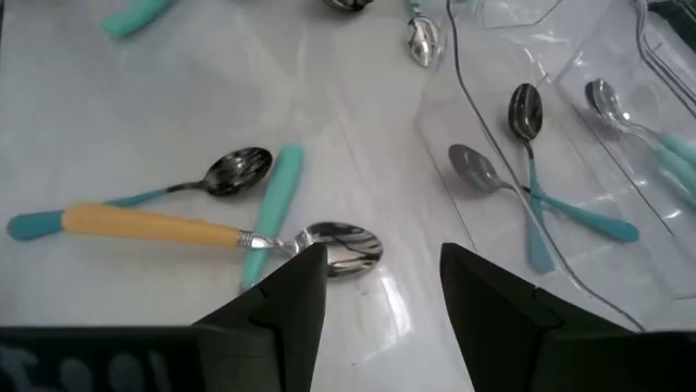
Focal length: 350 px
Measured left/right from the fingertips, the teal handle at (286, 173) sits 0.060 m to the left.
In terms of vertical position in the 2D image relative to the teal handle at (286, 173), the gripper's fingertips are further down.
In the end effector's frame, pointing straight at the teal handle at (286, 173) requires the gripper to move down.
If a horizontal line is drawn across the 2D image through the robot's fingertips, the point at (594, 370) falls below it.
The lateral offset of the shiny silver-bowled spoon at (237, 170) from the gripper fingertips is 0.093 m to the left.
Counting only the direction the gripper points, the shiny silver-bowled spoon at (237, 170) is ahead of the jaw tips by 0.149 m.
